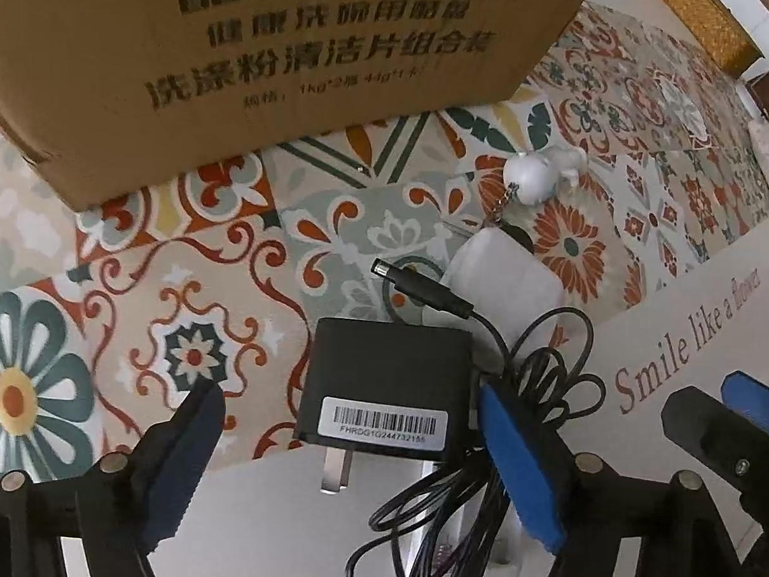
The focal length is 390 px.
* **breadth of the black power adapter at (385, 387):** 5.0 cm
* **farther from camera (the cardboard box vs the black power adapter at (385, 387)):** the black power adapter
